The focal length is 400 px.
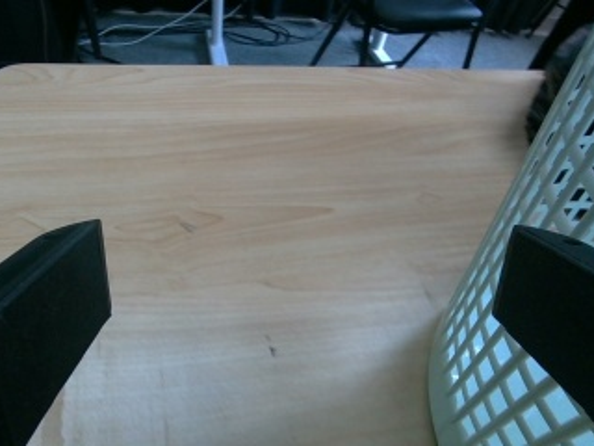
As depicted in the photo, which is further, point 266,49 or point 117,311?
point 266,49

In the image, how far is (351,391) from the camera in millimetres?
185

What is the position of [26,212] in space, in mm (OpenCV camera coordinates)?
(-156, -6, 219)

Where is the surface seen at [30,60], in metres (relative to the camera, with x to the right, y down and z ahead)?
(-0.765, -0.467, 1.090)

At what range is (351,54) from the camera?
5.988 feet

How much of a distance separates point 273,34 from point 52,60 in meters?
1.025

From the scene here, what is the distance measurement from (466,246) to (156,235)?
0.191 m

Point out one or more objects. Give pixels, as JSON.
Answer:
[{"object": "basket wall", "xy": [557, 186]}]

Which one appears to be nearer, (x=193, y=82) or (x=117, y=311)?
(x=117, y=311)

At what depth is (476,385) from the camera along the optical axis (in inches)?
6.14

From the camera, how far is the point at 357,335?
20.6 centimetres

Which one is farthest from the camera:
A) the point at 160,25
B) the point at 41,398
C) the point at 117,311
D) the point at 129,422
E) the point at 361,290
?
the point at 160,25

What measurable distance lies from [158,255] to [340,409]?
121mm

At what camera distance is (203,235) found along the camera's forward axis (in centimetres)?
23.2

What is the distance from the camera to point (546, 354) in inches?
3.34

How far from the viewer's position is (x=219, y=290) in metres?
0.209

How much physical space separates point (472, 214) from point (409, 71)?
208 mm

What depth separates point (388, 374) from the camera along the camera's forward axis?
0.194 meters
